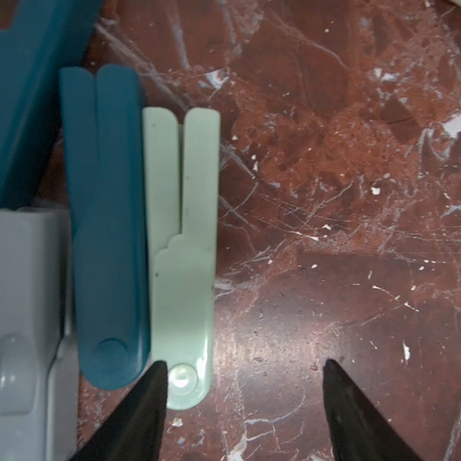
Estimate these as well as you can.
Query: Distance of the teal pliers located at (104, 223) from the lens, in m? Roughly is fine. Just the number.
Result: 0.12
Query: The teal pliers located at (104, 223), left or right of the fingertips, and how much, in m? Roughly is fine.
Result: 0.07 to the left
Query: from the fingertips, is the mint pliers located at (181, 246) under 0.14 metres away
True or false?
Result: True.
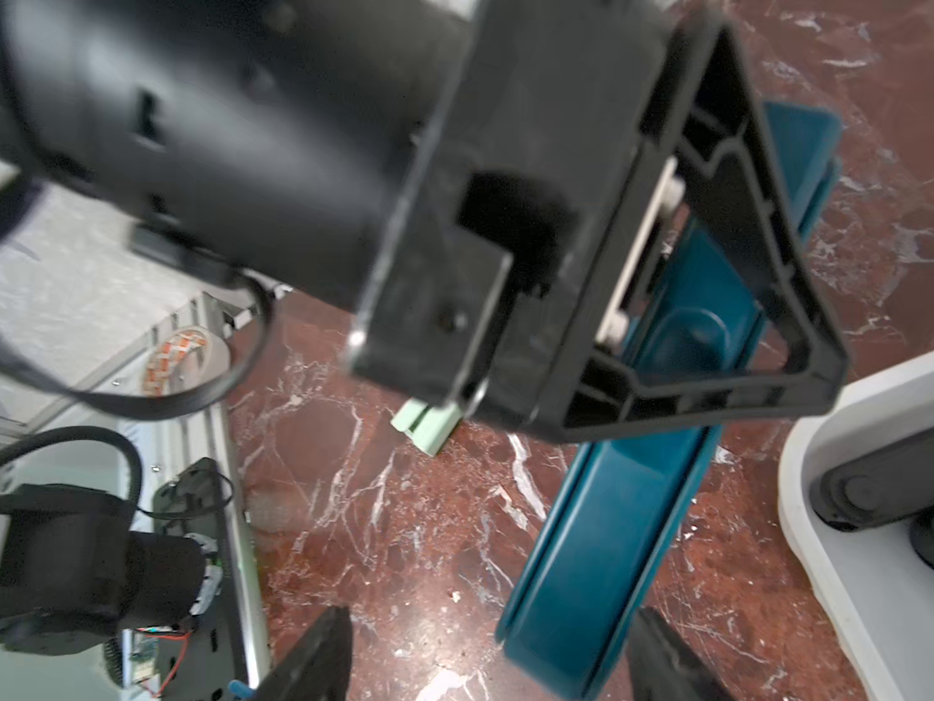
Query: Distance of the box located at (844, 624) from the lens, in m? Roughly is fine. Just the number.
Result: 0.17
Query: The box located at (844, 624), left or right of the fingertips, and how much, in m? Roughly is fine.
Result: 0.14 to the right
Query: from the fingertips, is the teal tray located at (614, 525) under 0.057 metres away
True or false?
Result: True.
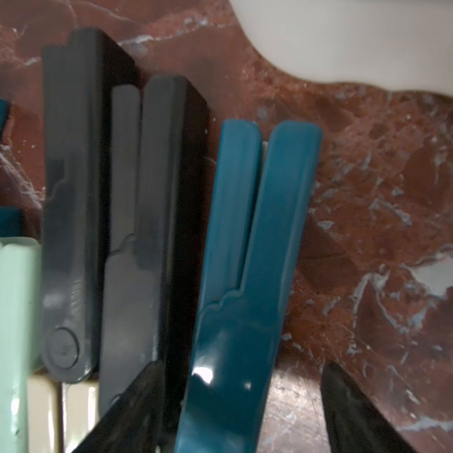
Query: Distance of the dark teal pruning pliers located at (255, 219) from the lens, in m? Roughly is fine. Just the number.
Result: 0.09
